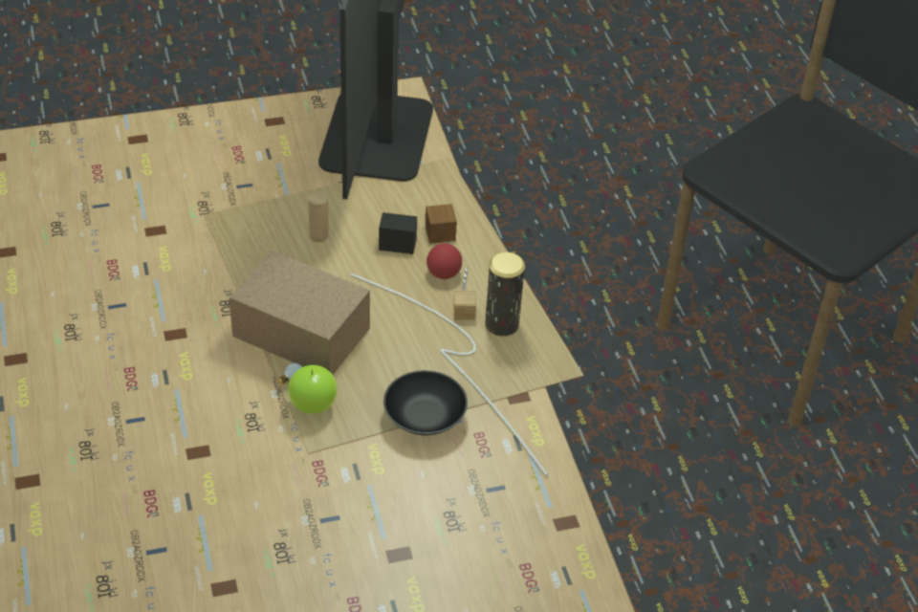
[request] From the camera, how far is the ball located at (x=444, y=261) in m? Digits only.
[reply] 2.51
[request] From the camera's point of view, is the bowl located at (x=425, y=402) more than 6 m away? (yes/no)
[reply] No.
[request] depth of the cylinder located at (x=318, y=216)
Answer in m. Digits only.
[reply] 2.55
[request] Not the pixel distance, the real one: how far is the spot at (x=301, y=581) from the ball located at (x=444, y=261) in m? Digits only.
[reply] 0.60
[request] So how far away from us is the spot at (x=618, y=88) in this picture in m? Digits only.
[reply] 4.27
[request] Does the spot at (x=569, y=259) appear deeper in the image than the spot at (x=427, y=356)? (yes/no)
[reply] Yes.
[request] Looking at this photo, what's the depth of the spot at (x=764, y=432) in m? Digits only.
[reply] 3.44
